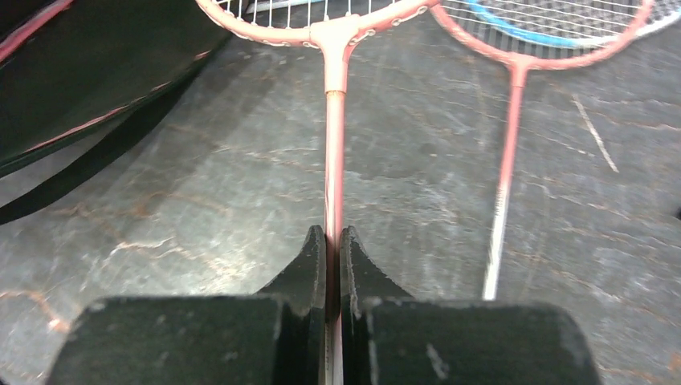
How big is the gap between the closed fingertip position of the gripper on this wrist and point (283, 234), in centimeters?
11.0

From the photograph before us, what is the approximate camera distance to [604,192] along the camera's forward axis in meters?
0.257

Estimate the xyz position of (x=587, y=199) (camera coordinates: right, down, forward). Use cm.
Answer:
(18.5, 0.4, 25.5)

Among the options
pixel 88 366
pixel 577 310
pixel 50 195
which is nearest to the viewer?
pixel 88 366

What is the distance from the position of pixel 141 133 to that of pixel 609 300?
366 mm

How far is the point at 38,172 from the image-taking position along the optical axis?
0.878 ft

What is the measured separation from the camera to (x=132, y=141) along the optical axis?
273 millimetres

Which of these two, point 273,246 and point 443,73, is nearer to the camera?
point 273,246

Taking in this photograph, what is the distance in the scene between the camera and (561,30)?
0.971 feet

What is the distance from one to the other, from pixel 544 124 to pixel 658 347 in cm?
17.0

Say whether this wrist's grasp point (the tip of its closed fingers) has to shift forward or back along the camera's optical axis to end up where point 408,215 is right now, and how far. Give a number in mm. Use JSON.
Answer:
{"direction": "forward", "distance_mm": 105}

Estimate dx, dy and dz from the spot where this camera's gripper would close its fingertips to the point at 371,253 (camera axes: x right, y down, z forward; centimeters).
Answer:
(2.5, 2.6, 9.8)

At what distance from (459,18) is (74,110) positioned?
0.319m

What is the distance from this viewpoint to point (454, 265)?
24.4 centimetres

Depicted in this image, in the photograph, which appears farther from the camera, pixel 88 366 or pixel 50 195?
pixel 50 195

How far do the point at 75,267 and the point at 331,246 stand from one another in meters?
0.231

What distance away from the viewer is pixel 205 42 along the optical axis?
0.957ft

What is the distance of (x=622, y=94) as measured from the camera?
10.97 inches

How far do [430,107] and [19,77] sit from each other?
1.034 ft

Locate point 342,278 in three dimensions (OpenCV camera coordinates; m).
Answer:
(0.001, 0.022, 0.091)

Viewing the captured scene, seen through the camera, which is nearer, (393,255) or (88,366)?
(88,366)

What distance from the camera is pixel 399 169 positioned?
26.4 centimetres

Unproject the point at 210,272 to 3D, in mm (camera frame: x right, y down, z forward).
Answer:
(-91, 56, 245)

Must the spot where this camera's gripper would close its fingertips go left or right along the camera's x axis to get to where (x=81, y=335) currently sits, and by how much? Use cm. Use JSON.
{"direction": "left", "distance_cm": 2.2}

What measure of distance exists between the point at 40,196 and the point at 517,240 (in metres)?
0.357

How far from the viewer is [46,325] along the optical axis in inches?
9.30

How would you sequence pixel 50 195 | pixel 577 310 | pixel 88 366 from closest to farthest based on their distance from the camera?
pixel 88 366, pixel 577 310, pixel 50 195
